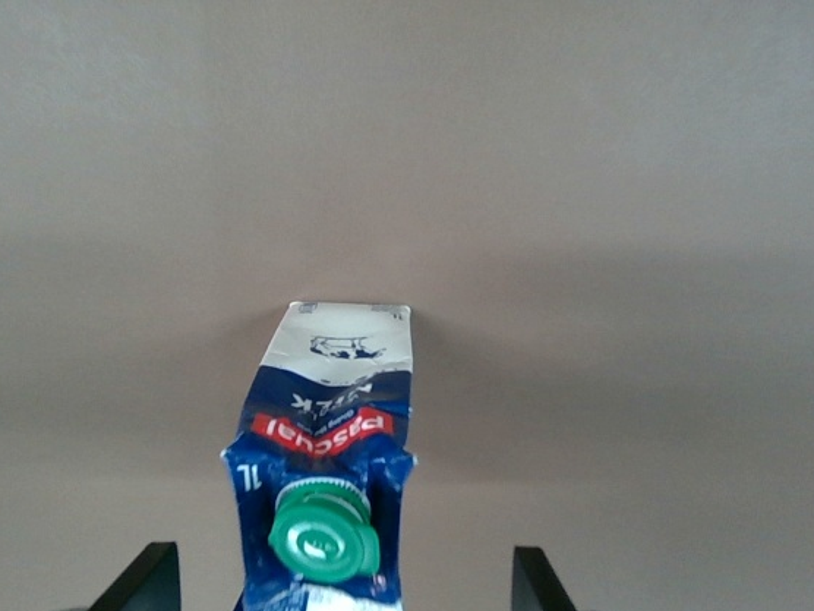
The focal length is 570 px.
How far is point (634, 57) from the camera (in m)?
0.302
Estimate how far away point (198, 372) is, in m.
0.363
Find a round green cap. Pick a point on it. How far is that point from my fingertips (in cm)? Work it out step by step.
Where the fingertips would meet: pixel (351, 560), depth ≈ 16.4 cm
Round green cap: pixel (321, 538), depth ≈ 16.9 cm
Forward = object depth - fingertip depth = 16.9 - 16.4 = 0.5 cm
Right of the fingertips ≈ -0.9 cm
Down from the fingertips ≈ -0.5 cm
Total distance = √(forward² + right² + down²) = √(0.5² + (-0.9)² + (-0.5)²) = 1.1 cm
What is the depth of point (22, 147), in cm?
31.7
